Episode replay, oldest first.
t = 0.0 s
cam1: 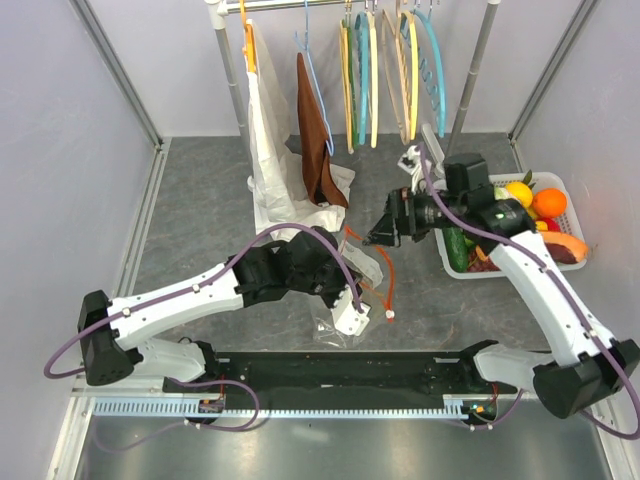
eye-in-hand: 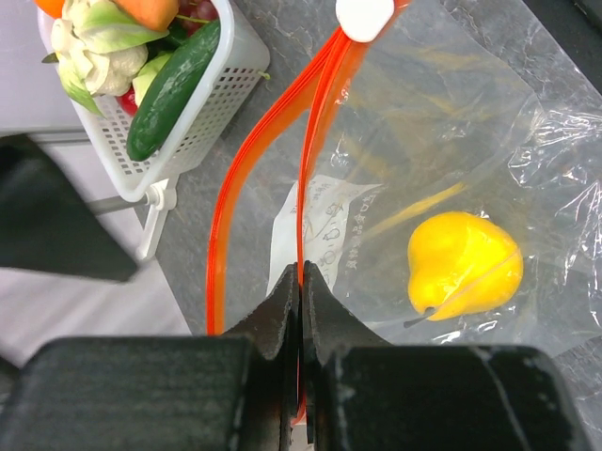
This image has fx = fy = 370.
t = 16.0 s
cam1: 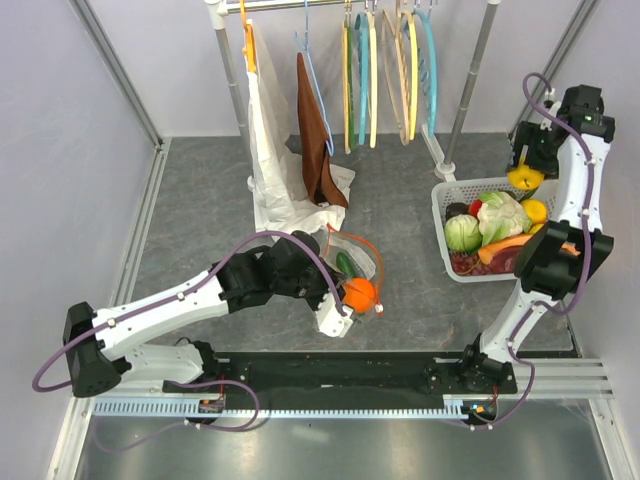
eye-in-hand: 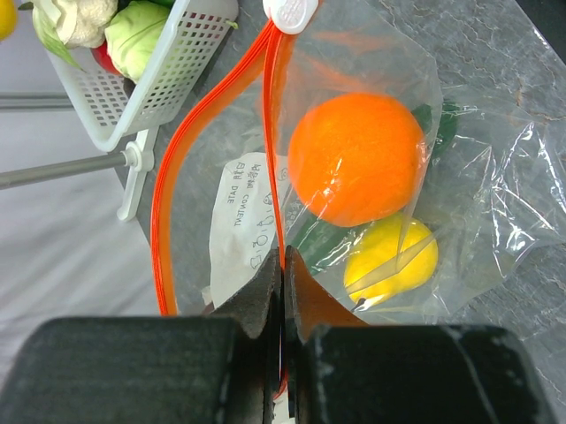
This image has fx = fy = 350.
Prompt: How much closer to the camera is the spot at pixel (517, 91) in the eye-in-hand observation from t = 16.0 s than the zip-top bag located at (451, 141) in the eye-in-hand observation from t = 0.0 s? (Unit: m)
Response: 0.063 metres

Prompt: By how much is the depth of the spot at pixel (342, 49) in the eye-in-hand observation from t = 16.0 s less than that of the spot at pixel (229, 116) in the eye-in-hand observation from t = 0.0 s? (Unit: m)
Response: 0.123 metres

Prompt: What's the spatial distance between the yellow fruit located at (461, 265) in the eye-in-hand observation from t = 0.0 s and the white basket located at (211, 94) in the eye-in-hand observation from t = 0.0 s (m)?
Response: Around 0.282 metres

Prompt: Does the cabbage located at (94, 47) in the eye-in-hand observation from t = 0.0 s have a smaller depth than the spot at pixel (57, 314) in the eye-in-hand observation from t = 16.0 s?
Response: Yes

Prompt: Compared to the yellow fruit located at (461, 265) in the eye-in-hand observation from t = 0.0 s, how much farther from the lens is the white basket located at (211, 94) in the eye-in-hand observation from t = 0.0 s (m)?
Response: Around 0.134 metres

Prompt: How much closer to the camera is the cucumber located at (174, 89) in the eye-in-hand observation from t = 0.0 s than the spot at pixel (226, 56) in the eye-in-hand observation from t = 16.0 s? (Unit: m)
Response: 0.075 metres

